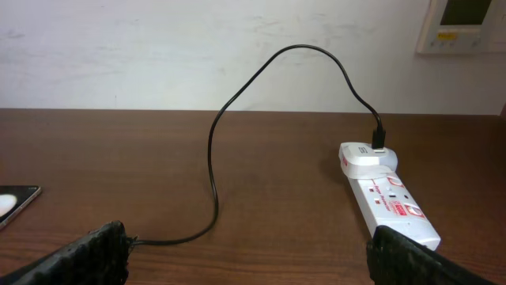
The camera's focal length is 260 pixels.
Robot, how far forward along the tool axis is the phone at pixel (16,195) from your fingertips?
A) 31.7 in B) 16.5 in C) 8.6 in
C
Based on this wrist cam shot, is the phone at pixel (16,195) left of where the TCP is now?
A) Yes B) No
A
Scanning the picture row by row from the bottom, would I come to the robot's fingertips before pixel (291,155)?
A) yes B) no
A
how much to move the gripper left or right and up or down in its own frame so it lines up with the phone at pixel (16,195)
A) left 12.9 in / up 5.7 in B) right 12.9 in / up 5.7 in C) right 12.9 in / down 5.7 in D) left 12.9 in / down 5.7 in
D
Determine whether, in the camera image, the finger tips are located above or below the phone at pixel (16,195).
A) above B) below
B
